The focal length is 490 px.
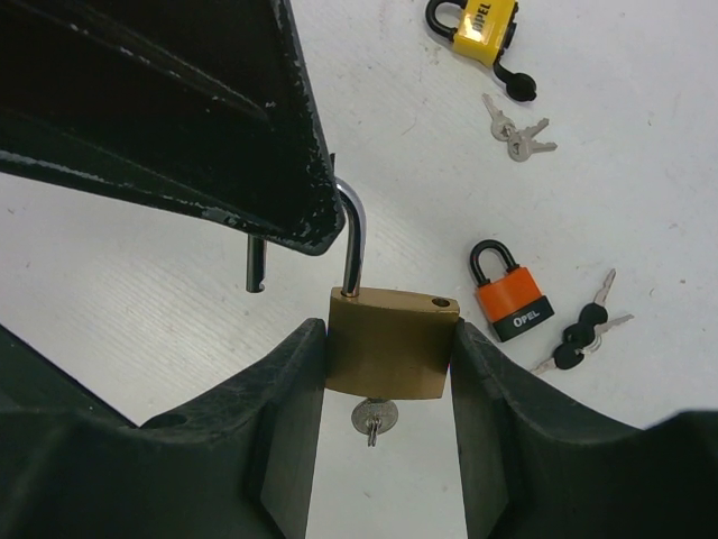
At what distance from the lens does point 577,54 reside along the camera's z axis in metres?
0.378

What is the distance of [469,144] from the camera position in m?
0.371

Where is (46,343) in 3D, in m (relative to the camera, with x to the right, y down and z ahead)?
(-0.215, 0.051, 0.351)

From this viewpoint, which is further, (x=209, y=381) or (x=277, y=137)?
(x=209, y=381)

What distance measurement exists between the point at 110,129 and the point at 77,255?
310 millimetres

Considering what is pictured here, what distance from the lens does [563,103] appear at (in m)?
0.375

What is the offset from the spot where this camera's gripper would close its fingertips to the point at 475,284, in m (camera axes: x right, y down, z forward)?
(0.080, -0.006, 0.216)

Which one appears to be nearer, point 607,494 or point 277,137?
point 607,494

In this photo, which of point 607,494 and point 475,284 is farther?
point 475,284

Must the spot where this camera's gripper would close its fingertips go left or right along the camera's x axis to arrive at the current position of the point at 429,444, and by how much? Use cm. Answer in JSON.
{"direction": "right", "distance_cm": 4.4}

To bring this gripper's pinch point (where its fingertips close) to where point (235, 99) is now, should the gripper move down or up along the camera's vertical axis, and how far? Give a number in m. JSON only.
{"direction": "up", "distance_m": 0.049}

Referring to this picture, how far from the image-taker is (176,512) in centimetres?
5.2

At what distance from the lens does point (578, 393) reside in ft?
1.195

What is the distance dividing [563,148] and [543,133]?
0.020m

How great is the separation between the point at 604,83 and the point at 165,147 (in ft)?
1.284

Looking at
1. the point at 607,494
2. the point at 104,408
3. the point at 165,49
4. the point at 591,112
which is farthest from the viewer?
the point at 591,112

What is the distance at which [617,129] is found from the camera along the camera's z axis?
14.82 inches

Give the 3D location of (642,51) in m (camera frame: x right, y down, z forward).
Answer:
(0.234, -0.180, 0.381)

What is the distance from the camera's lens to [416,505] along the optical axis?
356mm

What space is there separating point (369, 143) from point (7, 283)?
272mm

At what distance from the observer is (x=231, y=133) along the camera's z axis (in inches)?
3.71

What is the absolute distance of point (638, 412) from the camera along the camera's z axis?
14.38 inches

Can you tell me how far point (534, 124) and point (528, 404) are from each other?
34.2 cm

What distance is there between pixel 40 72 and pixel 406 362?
10.3 cm

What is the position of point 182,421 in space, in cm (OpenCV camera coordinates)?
(-2.6, 2.3, 7.4)

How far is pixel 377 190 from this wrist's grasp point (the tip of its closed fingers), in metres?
0.230

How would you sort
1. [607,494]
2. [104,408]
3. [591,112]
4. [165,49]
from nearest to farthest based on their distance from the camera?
[607,494] → [165,49] → [104,408] → [591,112]
